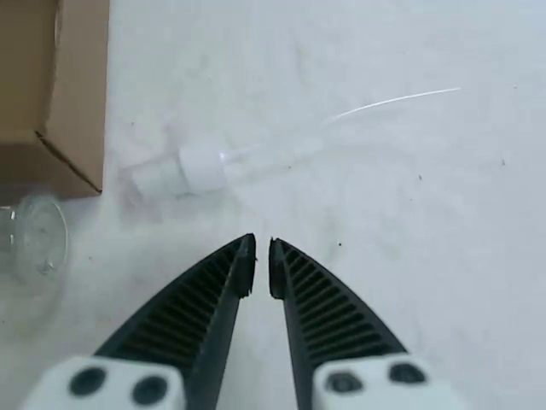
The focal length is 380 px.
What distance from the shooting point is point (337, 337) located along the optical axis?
9.1 cm

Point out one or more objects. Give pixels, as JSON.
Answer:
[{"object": "bare clear bottle", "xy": [34, 240]}]

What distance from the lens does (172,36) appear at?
8.78 inches

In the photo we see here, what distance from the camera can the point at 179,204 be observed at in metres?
0.186

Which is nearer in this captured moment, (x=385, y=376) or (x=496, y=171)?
(x=385, y=376)

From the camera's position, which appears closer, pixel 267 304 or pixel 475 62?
pixel 267 304

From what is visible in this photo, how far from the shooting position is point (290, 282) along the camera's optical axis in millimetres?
114

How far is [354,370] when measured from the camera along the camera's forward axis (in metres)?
0.078

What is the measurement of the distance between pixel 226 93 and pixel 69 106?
0.261 feet

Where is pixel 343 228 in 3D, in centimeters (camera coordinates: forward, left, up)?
(18.5, -3.0, -1.1)

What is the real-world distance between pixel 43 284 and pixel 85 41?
114 millimetres

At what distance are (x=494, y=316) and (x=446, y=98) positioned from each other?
0.118 meters

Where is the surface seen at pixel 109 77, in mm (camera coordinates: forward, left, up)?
(210, 93, 70)

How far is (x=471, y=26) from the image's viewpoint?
23.5cm

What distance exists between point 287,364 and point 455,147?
5.50 inches

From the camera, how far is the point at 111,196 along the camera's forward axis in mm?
186

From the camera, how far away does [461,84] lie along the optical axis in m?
0.221
